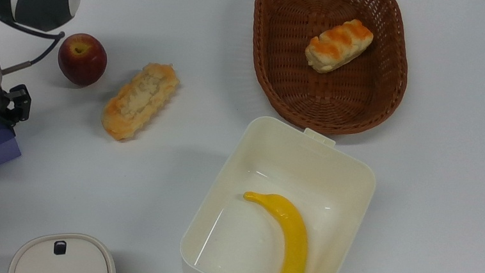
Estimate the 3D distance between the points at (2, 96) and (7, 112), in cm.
8.7
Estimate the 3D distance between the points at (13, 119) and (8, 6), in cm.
24.0
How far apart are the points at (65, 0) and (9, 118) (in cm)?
25.6
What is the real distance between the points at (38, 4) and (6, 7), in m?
0.039
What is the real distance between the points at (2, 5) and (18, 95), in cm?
18.6
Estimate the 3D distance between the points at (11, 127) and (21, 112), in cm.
4.1
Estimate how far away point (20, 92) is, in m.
0.801
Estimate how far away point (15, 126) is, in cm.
86.3
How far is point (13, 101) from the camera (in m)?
0.802
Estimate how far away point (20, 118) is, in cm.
83.8
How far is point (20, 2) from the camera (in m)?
0.627
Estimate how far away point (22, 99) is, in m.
0.798
